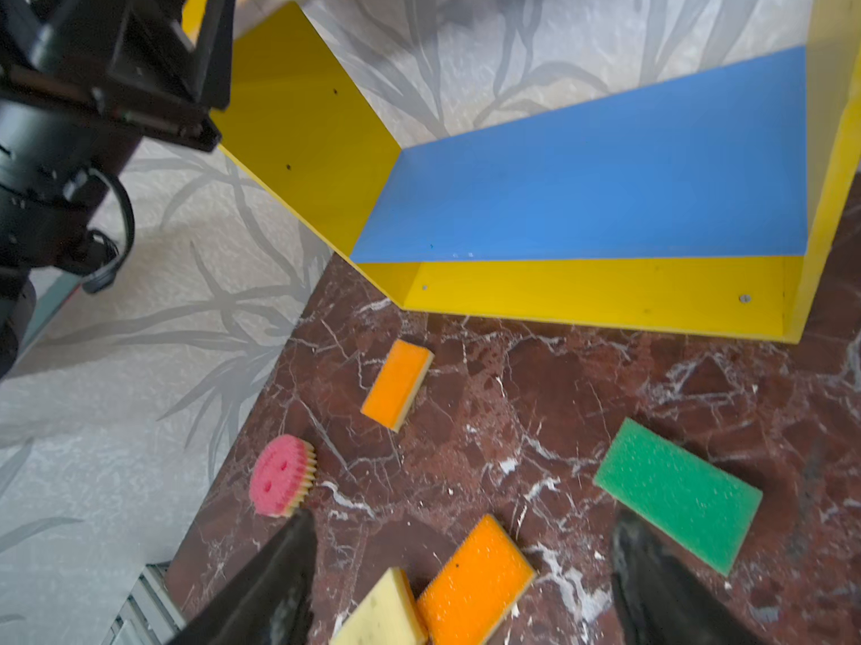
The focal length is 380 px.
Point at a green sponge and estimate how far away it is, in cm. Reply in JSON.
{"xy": [693, 499], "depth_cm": 32.5}
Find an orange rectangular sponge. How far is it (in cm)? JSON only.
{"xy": [469, 596], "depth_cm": 37.6}
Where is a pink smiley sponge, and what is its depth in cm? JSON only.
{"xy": [284, 468], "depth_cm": 56.2}
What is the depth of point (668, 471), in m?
0.343
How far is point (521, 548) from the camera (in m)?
0.392
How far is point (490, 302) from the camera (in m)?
0.554
